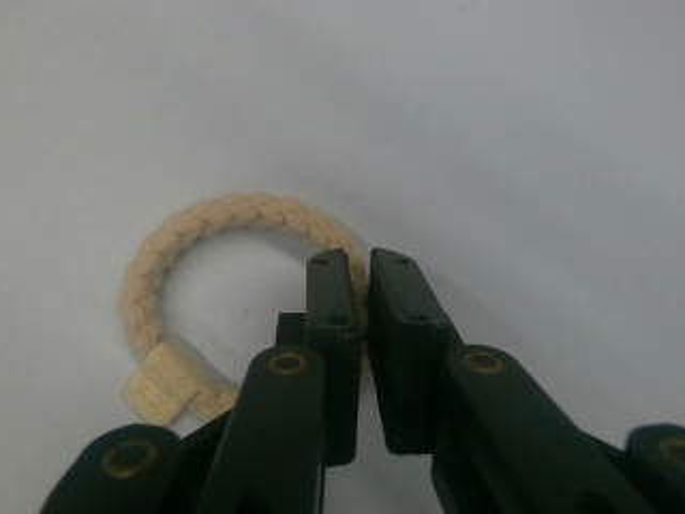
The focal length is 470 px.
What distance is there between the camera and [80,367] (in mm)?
106

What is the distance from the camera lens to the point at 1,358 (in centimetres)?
10.4

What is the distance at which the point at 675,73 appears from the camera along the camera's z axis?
0.453 ft

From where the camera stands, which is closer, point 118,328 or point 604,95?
point 118,328

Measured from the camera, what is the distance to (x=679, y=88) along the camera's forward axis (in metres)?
0.14

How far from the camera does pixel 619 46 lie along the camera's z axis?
0.14 meters

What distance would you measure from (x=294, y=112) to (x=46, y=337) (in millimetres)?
84

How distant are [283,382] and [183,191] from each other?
0.07 meters

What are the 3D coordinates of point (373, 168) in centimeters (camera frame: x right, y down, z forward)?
(0.8, -2.3, 12.3)

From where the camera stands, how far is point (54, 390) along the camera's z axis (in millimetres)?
105

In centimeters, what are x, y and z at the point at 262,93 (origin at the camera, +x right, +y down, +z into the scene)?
(-2.2, -4.4, 12.4)

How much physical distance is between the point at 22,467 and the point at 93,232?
57 mm

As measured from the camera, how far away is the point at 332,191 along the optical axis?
121mm

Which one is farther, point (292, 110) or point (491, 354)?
point (292, 110)

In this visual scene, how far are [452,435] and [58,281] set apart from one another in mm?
96

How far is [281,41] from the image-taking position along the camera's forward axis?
127mm
